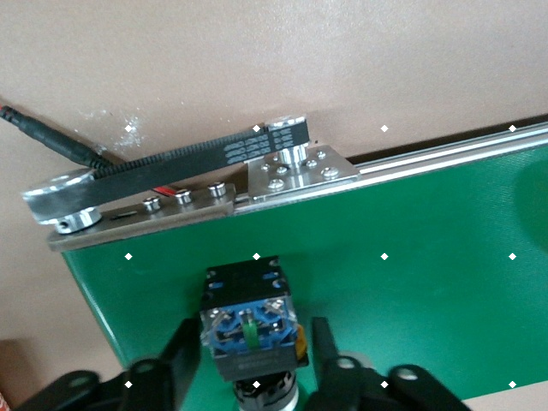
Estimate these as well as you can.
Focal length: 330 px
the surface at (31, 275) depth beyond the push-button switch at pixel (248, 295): 8.4 centimeters.
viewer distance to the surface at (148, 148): 19.1 centimeters.
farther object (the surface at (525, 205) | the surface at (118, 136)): The surface at (118, 136).
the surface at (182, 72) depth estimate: 17.8 centimeters.
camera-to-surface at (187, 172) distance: 14.5 centimeters.
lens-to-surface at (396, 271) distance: 15.8 centimeters.
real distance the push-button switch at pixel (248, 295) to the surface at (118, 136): 12.3 centimeters.
